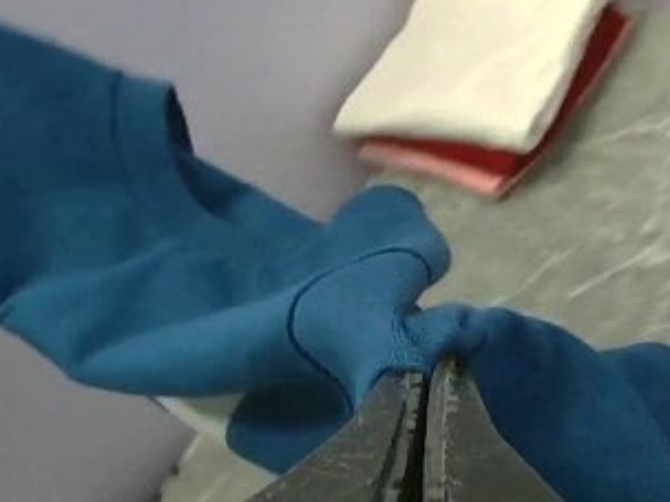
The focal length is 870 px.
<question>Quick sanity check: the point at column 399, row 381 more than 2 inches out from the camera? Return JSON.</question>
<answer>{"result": true}</answer>
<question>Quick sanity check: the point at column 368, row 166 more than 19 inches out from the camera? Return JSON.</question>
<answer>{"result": true}</answer>
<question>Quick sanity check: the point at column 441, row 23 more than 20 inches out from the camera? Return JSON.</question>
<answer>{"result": true}</answer>
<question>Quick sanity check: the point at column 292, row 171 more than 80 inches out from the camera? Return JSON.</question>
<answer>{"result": false}</answer>
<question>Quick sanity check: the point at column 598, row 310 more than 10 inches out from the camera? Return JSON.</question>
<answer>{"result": true}</answer>
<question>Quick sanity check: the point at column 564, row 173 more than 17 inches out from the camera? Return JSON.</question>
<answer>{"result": true}</answer>
